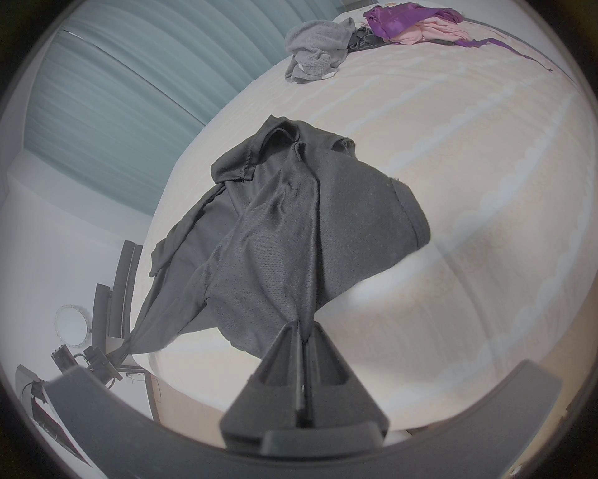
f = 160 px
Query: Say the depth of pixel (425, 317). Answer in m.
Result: That's 0.075 m.
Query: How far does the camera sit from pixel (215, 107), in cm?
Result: About 105.4 cm from the camera.
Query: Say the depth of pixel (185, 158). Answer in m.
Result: Approximately 0.776 m.
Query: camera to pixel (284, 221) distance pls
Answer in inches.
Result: About 5.0 in.
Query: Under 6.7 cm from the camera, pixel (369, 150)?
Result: no
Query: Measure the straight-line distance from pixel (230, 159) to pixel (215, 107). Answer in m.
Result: That's roughly 1.485 m.
